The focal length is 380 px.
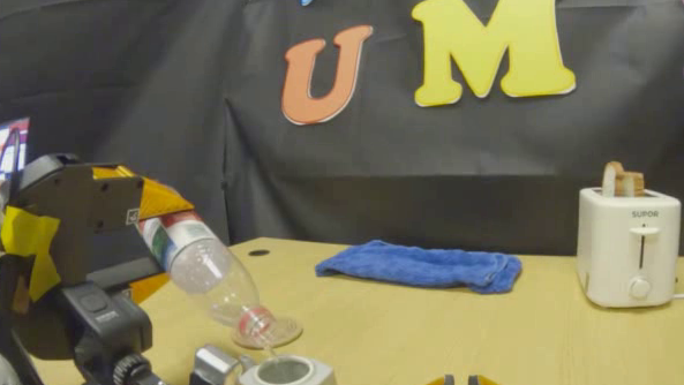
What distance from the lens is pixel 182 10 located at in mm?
1293

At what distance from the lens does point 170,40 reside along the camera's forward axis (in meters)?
1.279

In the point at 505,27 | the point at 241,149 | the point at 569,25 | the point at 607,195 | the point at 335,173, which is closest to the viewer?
the point at 607,195

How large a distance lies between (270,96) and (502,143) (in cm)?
76.9

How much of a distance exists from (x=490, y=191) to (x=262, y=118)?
768 millimetres

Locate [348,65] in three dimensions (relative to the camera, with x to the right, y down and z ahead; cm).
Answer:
(0.0, -38.3, 96.4)

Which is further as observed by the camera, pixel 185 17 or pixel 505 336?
pixel 185 17

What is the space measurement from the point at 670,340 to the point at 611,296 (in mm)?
109

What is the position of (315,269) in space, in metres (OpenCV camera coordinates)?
(-0.050, 0.151, 0.668)

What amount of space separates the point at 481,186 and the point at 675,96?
40.8cm

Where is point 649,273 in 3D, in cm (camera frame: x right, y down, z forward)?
(34.7, 9.7, 31.9)

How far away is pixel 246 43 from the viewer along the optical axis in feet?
4.337

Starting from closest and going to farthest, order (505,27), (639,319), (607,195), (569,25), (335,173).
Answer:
(639,319)
(607,195)
(569,25)
(505,27)
(335,173)

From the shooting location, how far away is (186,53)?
1.304 m

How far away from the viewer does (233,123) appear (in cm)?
127.9

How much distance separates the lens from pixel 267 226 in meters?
1.176

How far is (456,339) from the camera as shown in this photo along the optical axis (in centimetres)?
35.9

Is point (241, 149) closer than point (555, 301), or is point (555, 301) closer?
point (555, 301)

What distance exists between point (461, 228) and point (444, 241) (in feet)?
0.173

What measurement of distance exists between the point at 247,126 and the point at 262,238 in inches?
15.96

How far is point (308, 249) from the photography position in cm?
91.2

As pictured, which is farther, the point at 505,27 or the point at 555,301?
the point at 505,27

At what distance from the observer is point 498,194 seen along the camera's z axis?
66.9 cm
